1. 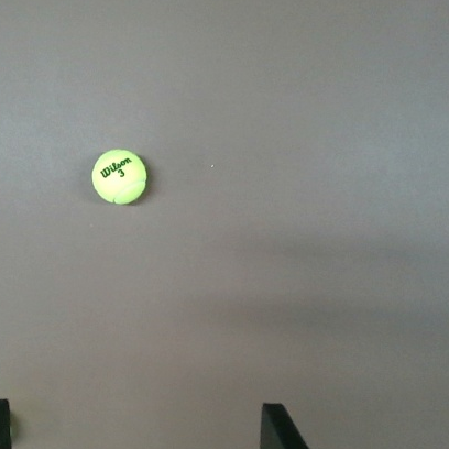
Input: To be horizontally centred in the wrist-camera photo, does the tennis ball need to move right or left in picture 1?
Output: Right.
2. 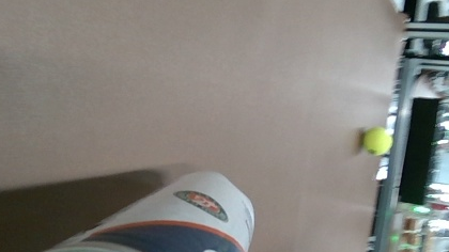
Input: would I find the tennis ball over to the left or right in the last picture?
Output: Right.
